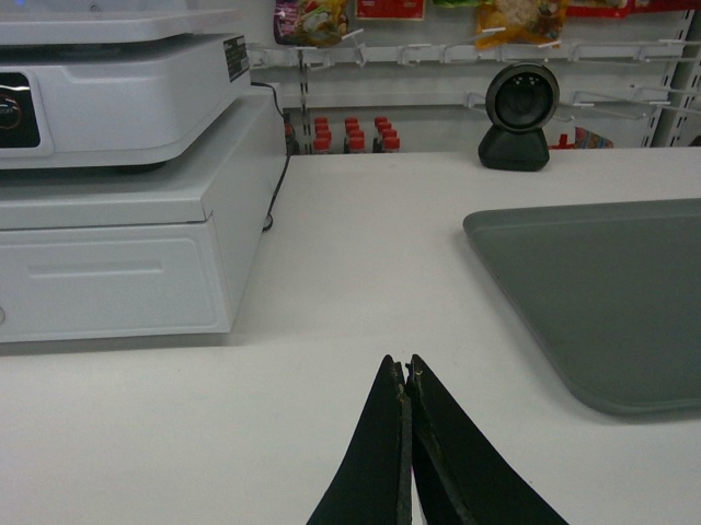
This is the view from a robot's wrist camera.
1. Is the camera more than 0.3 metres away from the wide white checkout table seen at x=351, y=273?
yep
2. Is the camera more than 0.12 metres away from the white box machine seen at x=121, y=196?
yep
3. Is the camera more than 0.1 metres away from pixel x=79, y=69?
yep
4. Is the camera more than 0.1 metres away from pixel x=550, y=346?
yep
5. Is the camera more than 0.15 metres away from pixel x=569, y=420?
yep
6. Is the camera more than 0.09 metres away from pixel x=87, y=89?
yep
